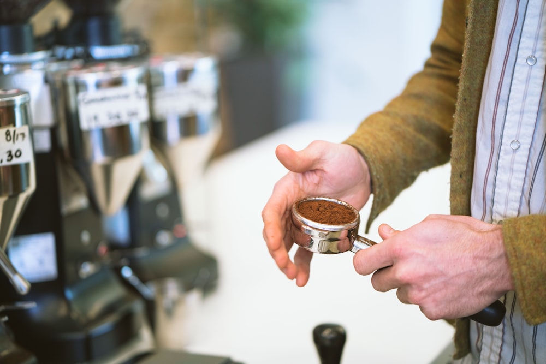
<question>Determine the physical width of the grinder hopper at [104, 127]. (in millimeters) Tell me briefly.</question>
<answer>The span of the grinder hopper at [104, 127] from edge to edge is 98 millimeters.</answer>
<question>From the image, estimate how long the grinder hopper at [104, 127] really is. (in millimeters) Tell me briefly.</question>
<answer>The estimate for the length of the grinder hopper at [104, 127] is 170 millimeters.</answer>
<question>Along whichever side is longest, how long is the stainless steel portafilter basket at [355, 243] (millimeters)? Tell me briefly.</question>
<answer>The estimate for the length of the stainless steel portafilter basket at [355, 243] is 217 millimeters.</answer>
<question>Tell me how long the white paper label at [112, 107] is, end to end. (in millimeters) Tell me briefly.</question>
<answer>End to end, the white paper label at [112, 107] spans about 79 millimeters.</answer>
